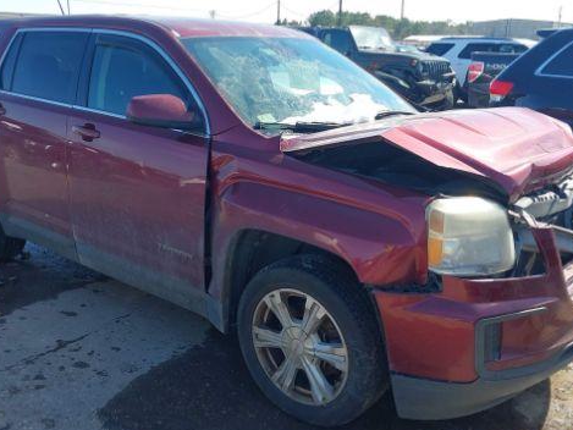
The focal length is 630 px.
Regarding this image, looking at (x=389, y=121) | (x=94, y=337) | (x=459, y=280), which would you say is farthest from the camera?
(x=94, y=337)

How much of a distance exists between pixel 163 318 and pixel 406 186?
2225 mm

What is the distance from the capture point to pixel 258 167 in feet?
10.1

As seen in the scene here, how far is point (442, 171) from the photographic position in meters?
2.92

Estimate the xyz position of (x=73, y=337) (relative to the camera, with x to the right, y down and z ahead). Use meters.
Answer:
(-1.37, 0.79, 4.04)

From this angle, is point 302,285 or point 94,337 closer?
point 302,285

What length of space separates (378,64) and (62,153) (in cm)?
1032

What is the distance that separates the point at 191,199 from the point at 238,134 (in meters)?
0.44

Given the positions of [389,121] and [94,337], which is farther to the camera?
[94,337]

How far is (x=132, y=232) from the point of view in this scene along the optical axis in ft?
12.4

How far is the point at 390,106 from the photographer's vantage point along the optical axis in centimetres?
412

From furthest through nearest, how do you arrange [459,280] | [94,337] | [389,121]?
[94,337]
[389,121]
[459,280]

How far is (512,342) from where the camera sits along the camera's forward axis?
2640mm

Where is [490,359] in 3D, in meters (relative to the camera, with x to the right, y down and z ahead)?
(0.84, 0.59, 2.59)

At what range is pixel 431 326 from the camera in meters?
2.58

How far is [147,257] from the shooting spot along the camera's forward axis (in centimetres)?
374

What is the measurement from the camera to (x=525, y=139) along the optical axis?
10.6 feet

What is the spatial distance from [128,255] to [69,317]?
33.8 inches

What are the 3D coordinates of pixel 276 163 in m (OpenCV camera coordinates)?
(-0.05, -0.25, 3.04)

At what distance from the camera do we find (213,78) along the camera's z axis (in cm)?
346

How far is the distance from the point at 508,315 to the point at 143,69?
2.47 m

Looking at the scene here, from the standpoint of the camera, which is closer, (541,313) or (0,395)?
(541,313)

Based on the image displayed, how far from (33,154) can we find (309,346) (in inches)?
99.9
